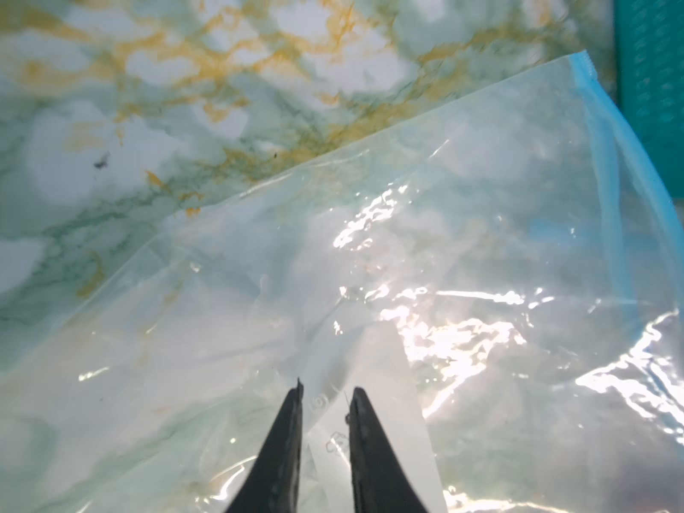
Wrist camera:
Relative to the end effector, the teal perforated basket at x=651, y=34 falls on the right.
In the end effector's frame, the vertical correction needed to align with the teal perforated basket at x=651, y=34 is 12.4 cm up.
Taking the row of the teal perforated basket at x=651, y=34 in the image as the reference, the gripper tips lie below it.
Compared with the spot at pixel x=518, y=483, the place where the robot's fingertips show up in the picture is higher.
